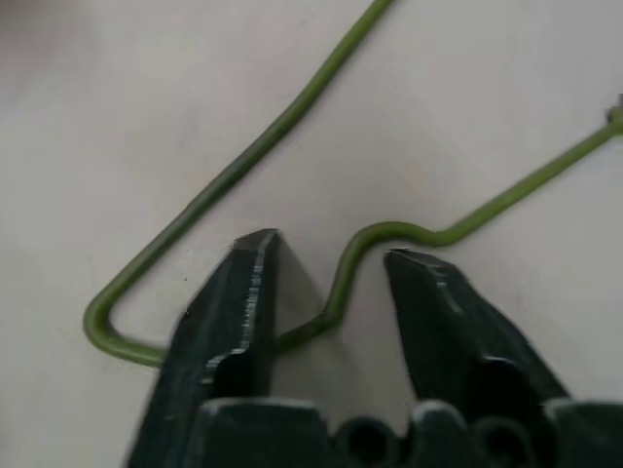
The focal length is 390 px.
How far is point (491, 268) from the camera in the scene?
4.20 inches

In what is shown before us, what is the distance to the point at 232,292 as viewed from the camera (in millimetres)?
72

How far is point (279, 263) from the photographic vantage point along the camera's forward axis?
0.102 metres

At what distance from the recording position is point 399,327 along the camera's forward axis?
0.097 meters

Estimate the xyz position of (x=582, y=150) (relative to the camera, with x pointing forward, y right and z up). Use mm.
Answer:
(115, 82, 24)

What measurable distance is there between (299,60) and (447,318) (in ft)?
0.262

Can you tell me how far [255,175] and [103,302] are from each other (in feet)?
0.166

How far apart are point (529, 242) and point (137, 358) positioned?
11.0cm

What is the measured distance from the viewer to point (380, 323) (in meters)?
0.102

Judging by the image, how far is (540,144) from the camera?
0.114 m

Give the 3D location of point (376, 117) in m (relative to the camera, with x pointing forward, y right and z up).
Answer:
(0.110, 0.019, 0.033)

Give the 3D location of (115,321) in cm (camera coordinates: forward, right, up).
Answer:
(9.8, -4.9, -2.3)

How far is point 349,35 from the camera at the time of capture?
112 millimetres

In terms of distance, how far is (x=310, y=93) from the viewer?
0.109m

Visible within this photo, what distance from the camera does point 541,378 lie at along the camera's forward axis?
64mm

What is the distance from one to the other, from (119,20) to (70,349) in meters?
0.089

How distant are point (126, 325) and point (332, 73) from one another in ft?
0.289

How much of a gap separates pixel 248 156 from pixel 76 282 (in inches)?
2.17
